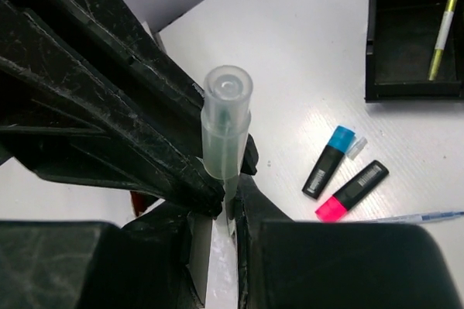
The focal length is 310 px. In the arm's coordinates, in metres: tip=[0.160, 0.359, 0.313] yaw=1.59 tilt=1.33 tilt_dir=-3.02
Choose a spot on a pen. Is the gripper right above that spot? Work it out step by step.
Pen: pixel (436, 216)
Spot straight below the gripper: (224, 170)
Gap right in the image ≈ 0.133 m
Gap up in the image ≈ 0.013 m (measured in the arm's xy plane; from this camera angle, the point appears below the landing spot)
Image right, in the arm's axes = (cos(yaw), sin(yaw)) = (cos(1.59), sin(1.59)) = (-0.019, 1.000)
Image up, in the arm's axes = (-sin(yaw), cos(yaw)) = (-1.000, -0.019)
Move = gap right × image right + gap up × image up = 0.133 × (-0.019, 1.000) + 0.013 × (-1.000, -0.019) = (-0.016, 0.133) m
Goal = tip + move = (0.160, 0.359) + (-0.016, 0.133) = (0.144, 0.492) m
Distance to move = √((-0.016)² + 0.133²) = 0.134 m
Lined up (within 0.02 m)? 0.134 ≥ 0.02, so no
